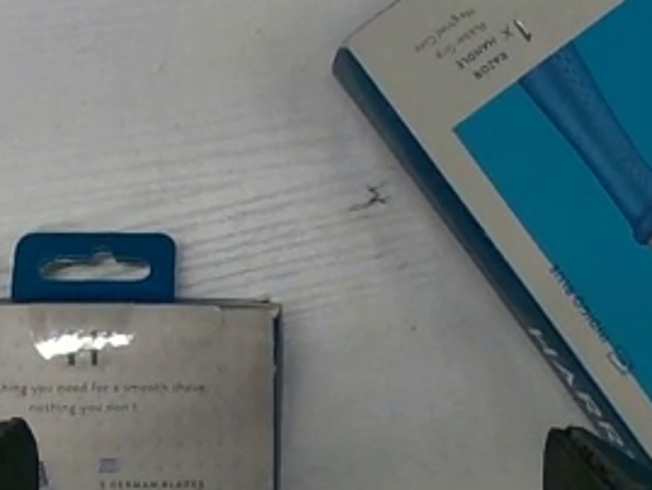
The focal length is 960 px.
what depth is the spot at pixel [144, 382] at
Answer in meters.
Answer: 0.277 m
Say whether the spot at pixel [207, 98] is located less than 0.2 m from the camera that shot this.
Answer: No
Does the gap between the lens and the spot at pixel [88, 151] exceed 0.2 m?
Answer: Yes
Need depth of the spot at pixel [289, 207] from the camera. Answer in meters.
Answer: 0.320 m
Estimate the camera's range to the spot at pixel [124, 229]. Answer in meters.
Answer: 0.315 m
